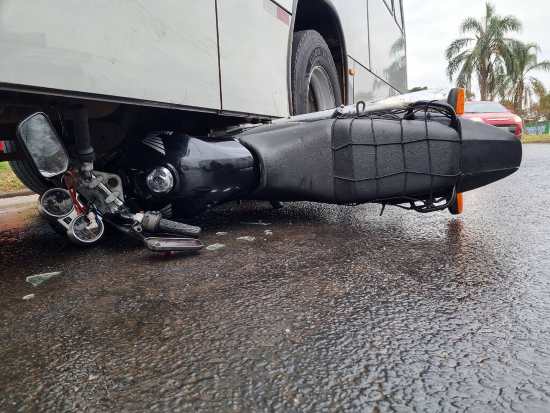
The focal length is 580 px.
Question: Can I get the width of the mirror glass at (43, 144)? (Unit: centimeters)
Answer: 7.8

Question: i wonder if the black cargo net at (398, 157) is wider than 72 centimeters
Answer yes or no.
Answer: no

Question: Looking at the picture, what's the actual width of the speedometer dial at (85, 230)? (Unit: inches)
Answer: 3.4

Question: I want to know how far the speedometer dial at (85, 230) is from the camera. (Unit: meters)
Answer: 1.441

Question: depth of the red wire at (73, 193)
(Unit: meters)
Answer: 1.379

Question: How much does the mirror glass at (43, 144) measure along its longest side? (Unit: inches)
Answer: 5.6

